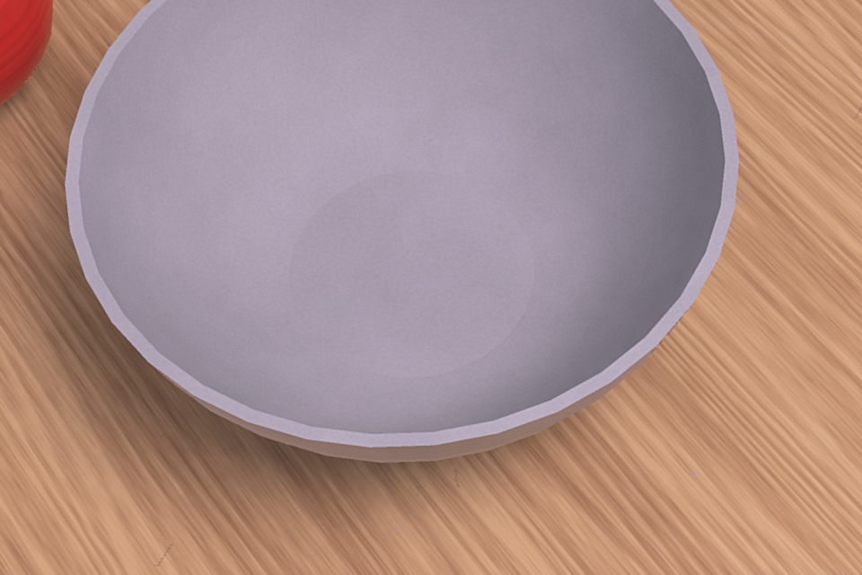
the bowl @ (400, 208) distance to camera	47.7 cm.
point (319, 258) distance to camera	47.0 cm.
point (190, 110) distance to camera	46.5 cm.
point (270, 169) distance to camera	47.8 cm.
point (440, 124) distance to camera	48.6 cm.
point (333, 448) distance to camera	39.2 cm.
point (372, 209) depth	47.7 cm.
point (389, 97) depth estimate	48.6 cm.
